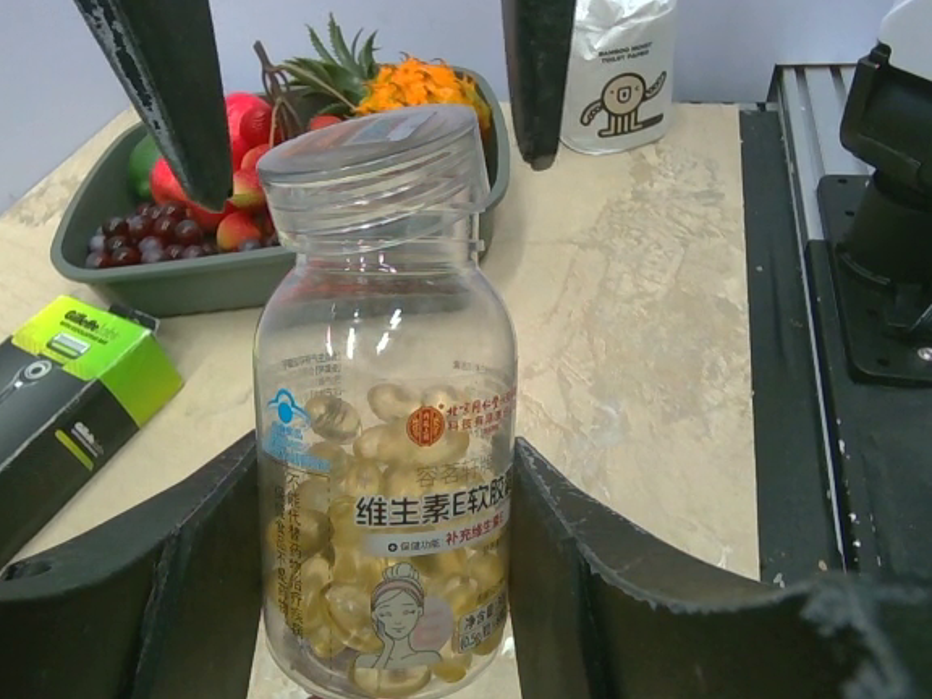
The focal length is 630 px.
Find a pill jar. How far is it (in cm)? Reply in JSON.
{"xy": [384, 355], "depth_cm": 10.2}
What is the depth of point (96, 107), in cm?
74.4
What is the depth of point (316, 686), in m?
0.11
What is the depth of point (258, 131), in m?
0.53
